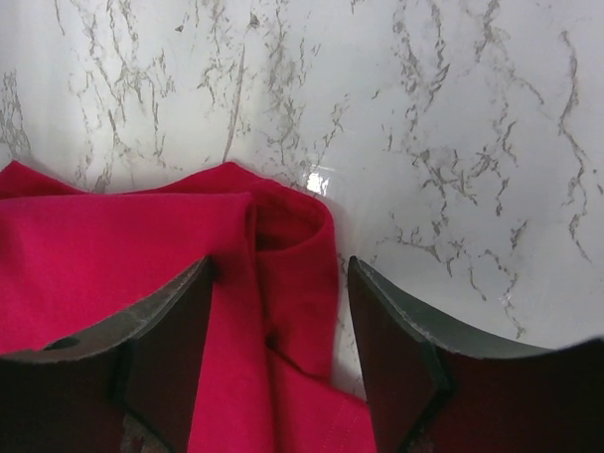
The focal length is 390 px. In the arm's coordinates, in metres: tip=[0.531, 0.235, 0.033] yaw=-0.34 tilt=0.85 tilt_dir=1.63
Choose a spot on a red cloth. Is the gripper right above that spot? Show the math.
Red cloth: pixel (73, 256)
Going straight down, the gripper lands at: (279, 269)
Error right in the picture ≈ -0.099 m
Error up in the picture ≈ -0.001 m
Picture right, in the arm's axes = (cos(yaw), sin(yaw)) = (cos(-0.34), sin(-0.34)) = (0.943, -0.333)
Picture up, in the arm's axes = (-sin(yaw), cos(yaw)) = (0.333, 0.943)
Move = error right · picture right + error up · picture up = -0.099 · (0.943, -0.333) + (-0.001) · (0.333, 0.943) = (-0.094, 0.032) m
Goal = tip + move = (0.531, 0.235) + (-0.094, 0.032) = (0.437, 0.267) m
Distance to move = √((-0.094)² + 0.032²) = 0.099 m
Lined up (within 0.02 m)? 0.099 ≥ 0.02, so no
